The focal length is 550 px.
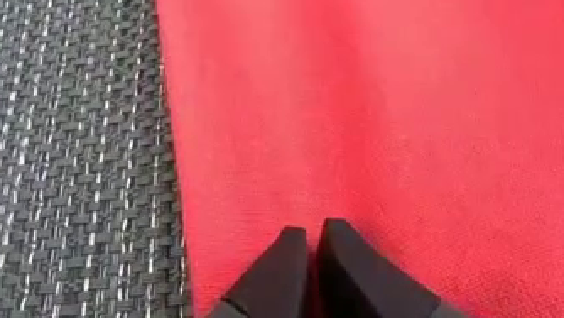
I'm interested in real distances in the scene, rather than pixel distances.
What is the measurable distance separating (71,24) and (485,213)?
0.119 m

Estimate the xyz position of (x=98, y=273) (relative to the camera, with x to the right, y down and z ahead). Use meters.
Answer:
(-0.041, 0.026, 0.123)

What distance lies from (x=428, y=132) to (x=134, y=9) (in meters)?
0.088

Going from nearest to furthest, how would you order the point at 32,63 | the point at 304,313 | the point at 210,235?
the point at 304,313 → the point at 210,235 → the point at 32,63

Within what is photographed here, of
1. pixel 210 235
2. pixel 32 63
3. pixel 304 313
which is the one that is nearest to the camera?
pixel 304 313

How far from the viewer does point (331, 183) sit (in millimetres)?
118

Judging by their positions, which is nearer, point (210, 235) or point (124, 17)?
point (210, 235)

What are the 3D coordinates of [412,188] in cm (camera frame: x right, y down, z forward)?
(2.7, 0.6, 11.3)

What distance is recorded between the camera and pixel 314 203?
0.117m

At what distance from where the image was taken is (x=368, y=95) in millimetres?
122

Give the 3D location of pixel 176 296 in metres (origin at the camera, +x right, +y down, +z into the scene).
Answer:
(-0.023, 0.030, 0.119)

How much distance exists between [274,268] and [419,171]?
4.3 centimetres

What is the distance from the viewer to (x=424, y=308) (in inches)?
2.86

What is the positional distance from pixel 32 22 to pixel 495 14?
0.123 metres

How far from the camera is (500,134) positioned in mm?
115

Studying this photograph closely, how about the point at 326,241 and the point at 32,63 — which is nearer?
the point at 326,241

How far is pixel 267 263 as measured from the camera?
8.9 centimetres

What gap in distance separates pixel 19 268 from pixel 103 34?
6.6 centimetres

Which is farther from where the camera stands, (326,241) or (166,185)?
(166,185)

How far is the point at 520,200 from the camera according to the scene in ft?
0.358

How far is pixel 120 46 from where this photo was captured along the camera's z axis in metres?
0.149

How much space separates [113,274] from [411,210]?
0.067m

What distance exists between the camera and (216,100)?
128mm
